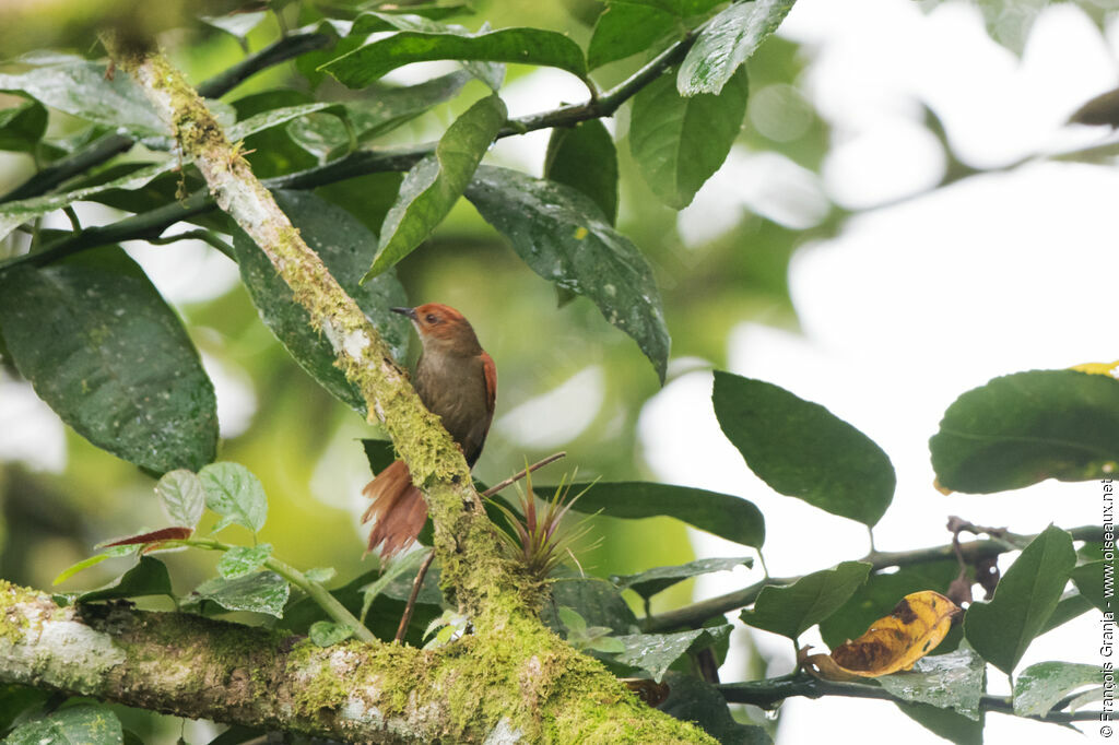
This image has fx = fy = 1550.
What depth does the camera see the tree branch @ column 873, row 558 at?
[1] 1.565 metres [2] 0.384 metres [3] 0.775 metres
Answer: [3] 0.775 metres
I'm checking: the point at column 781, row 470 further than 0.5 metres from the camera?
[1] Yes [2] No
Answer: [1] Yes
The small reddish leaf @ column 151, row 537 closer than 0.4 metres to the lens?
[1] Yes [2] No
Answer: [2] No
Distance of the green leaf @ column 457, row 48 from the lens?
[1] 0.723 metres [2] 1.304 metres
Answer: [1] 0.723 metres
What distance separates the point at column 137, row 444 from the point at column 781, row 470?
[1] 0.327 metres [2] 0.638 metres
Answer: [1] 0.327 metres
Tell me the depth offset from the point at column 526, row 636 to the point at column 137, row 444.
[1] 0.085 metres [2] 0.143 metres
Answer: [2] 0.143 metres
